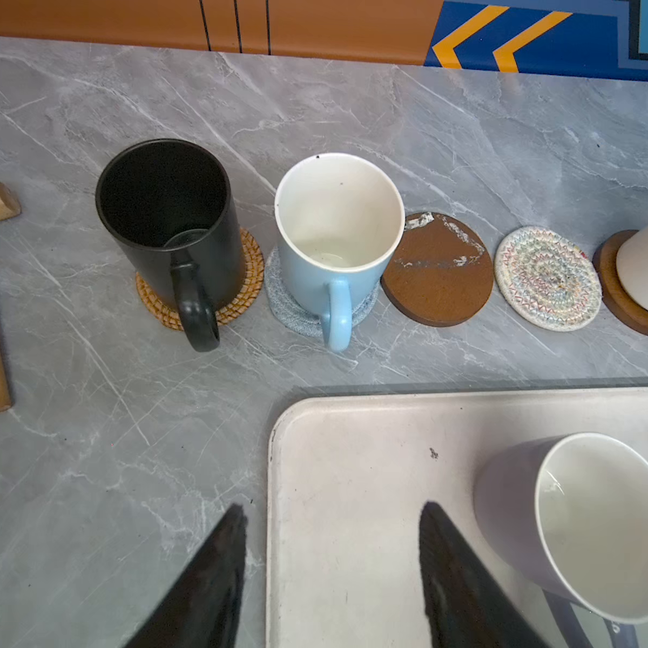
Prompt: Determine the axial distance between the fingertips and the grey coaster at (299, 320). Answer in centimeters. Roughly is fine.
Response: roughly 22 cm

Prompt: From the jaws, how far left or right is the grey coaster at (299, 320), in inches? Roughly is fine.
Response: left by 1 in

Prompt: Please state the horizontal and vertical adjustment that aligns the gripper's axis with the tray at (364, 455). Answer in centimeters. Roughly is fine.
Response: right by 2 cm and down by 13 cm

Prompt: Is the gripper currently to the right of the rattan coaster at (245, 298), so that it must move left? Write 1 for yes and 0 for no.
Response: 1

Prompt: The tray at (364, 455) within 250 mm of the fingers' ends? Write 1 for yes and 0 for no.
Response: 1

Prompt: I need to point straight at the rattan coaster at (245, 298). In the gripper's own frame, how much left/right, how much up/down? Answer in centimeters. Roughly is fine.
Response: left by 7 cm and down by 4 cm

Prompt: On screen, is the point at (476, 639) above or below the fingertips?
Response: below

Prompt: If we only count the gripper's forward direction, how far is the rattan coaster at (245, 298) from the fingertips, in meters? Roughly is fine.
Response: roughly 0.23 m

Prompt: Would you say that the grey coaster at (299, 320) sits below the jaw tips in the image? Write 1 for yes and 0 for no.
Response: 0

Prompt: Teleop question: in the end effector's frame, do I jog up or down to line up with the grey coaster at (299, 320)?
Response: down

